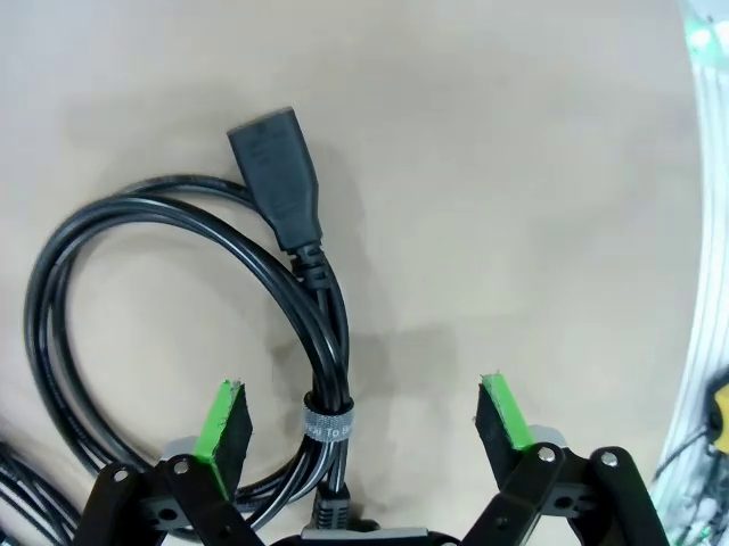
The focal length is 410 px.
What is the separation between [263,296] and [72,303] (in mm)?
90

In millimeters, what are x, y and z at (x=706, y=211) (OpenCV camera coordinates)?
(360, -74, 319)

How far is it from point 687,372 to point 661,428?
0.841 ft

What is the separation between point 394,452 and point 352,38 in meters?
0.175

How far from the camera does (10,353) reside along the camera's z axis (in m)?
0.153

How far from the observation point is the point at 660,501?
1.338 ft

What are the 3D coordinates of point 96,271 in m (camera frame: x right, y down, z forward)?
(-0.112, -0.004, 0.149)

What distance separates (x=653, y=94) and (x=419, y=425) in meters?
0.193

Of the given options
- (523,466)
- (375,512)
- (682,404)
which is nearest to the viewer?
(523,466)

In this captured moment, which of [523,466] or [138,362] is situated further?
[138,362]

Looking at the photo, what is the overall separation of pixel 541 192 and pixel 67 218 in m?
0.193

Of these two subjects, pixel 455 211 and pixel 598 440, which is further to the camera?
pixel 598 440

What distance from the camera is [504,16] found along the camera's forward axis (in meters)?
0.139

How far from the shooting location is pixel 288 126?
0.403 ft

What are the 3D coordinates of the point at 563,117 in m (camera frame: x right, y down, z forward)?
(0.084, -0.069, 0.150)

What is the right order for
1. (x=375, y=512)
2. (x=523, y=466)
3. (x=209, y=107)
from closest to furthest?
(x=523, y=466)
(x=209, y=107)
(x=375, y=512)

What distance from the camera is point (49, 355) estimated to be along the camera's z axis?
0.153 meters

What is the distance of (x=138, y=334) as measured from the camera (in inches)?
6.14

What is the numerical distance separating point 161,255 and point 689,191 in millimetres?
249

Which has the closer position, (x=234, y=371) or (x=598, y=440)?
(x=234, y=371)

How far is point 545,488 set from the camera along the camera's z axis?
8.2cm

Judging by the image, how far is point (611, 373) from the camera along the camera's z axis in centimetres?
17.7

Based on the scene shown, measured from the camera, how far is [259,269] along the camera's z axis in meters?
0.130
